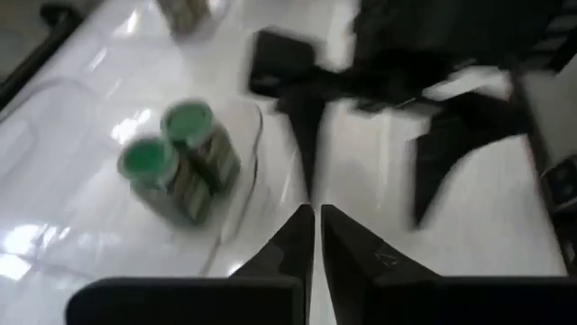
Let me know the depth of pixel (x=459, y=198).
30cm.
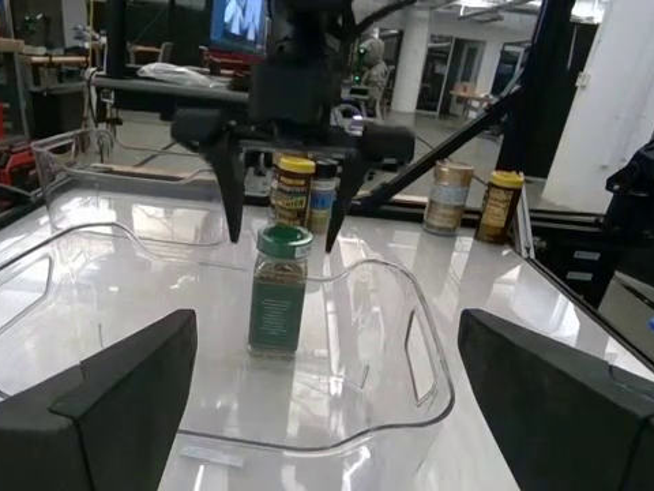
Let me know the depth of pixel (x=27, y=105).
297cm.
